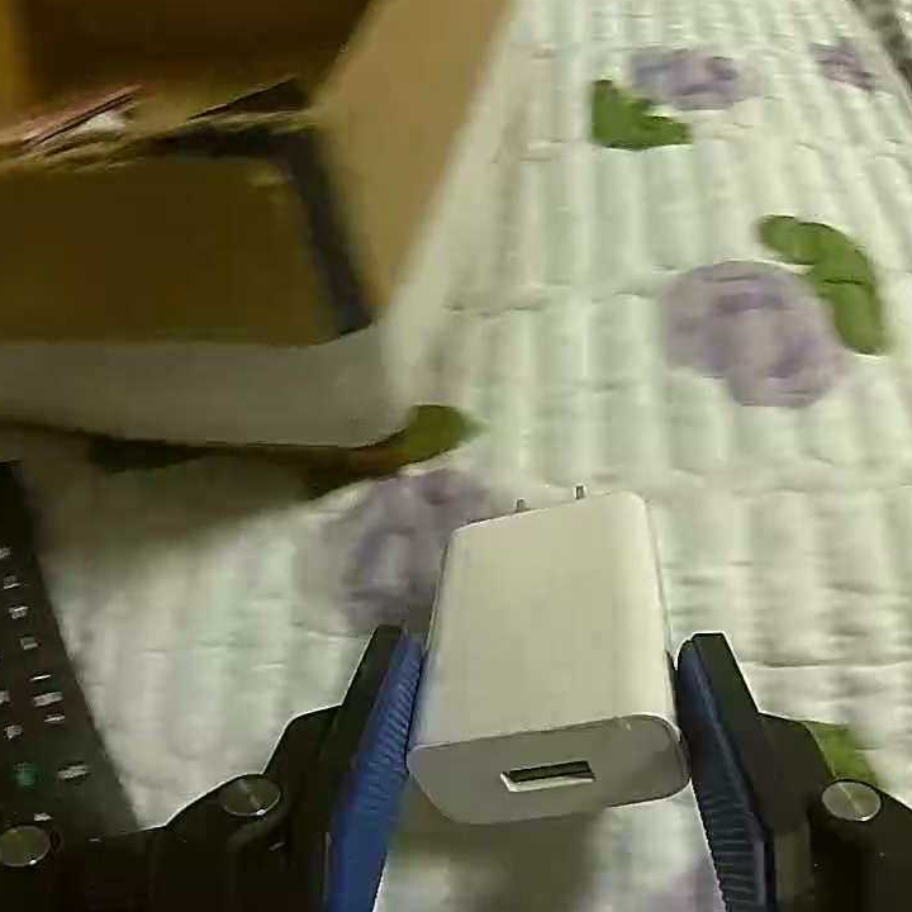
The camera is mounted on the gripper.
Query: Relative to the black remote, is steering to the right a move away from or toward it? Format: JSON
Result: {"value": "away from"}
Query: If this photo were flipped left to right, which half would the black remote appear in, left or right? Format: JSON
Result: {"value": "right"}
